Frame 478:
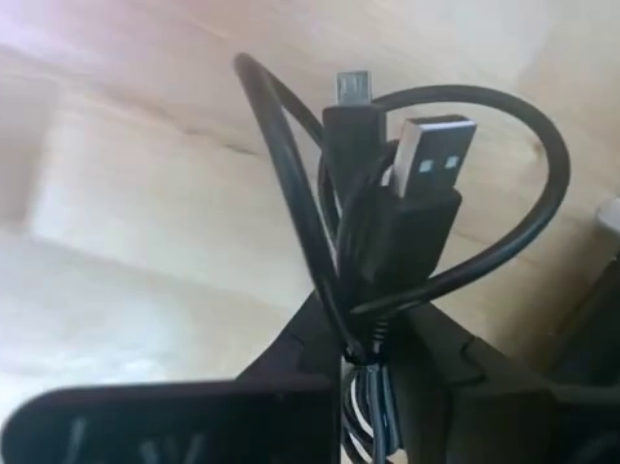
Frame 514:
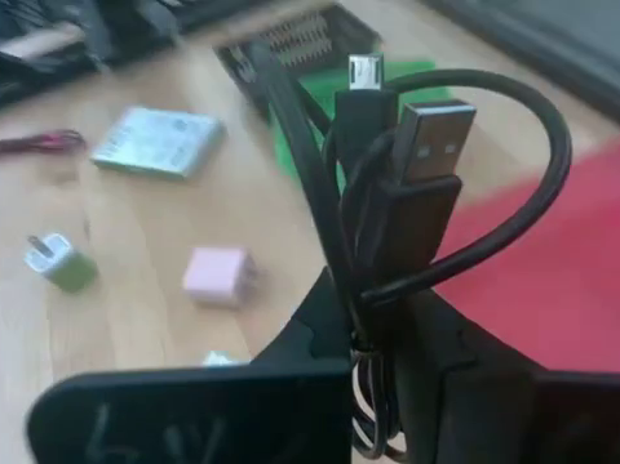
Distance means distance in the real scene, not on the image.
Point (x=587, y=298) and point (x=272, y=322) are 22.4 cm apart.
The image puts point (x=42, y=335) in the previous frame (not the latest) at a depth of 12.8 cm.
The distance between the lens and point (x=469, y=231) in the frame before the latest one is 12.5 cm.
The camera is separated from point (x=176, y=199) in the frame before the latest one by 11.3 cm.
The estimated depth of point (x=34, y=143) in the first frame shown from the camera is 10.5 cm.
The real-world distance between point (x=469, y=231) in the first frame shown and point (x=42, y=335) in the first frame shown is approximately 13.2 cm.
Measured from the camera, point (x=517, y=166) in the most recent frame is 36.5 cm away.
